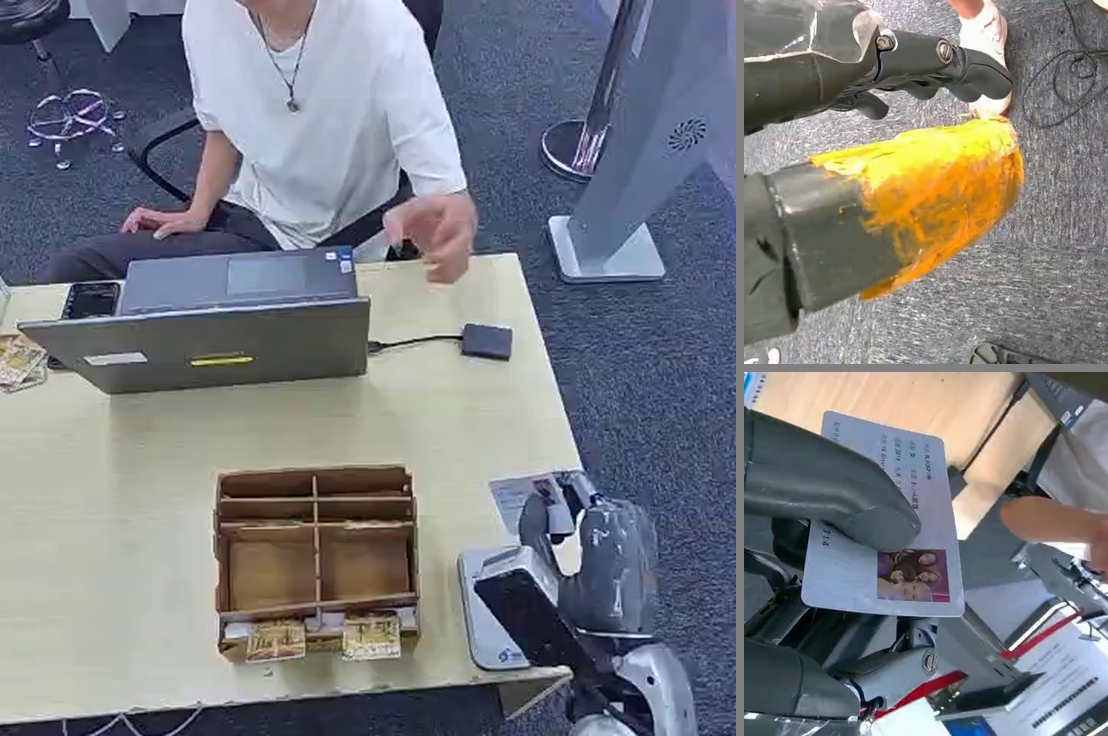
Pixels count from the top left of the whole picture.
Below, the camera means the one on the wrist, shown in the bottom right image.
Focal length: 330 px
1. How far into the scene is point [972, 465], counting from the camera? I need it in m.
0.522
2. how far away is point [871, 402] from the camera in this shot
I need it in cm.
33.0
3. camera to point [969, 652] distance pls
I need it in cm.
145.2
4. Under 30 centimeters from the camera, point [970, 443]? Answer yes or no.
No.
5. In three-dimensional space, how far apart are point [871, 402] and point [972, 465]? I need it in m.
0.230
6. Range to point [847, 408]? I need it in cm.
31.7
